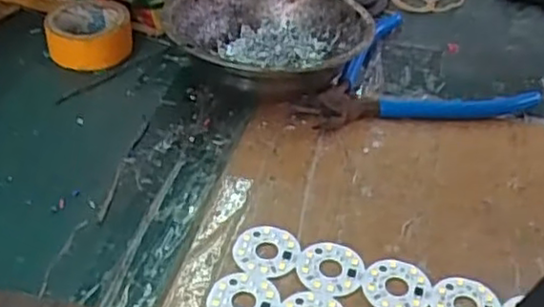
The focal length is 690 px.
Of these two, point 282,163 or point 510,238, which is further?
point 282,163

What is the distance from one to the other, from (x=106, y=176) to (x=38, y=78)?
11.0 centimetres

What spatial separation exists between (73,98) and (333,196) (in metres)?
0.172

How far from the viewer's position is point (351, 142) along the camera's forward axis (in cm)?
38.8

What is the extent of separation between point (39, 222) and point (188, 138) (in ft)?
0.311

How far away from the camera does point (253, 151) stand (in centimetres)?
38.3

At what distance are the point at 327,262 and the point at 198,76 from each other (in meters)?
0.173

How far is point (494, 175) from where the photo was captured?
1.225 ft

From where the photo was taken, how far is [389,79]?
1.472ft

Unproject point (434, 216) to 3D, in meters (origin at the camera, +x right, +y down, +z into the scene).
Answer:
(0.083, 0.032, 0.348)

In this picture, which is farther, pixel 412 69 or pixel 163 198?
pixel 412 69

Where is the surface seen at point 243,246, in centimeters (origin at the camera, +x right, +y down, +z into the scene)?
(-1.3, 4.3, 32.4)

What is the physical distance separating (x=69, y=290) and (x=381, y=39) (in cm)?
28.0

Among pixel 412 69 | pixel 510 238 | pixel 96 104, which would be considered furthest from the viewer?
pixel 412 69

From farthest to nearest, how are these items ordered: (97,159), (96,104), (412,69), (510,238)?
(412,69) → (96,104) → (97,159) → (510,238)

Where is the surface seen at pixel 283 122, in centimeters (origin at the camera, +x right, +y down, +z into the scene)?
(0.7, -1.8, 40.2)

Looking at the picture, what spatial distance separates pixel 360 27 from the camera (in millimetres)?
430

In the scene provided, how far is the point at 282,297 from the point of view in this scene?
0.301 metres

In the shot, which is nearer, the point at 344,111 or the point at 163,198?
the point at 163,198

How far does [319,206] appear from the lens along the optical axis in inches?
13.74

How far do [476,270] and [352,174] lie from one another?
0.084 metres

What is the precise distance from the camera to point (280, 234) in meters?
0.328

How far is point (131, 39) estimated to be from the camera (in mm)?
461
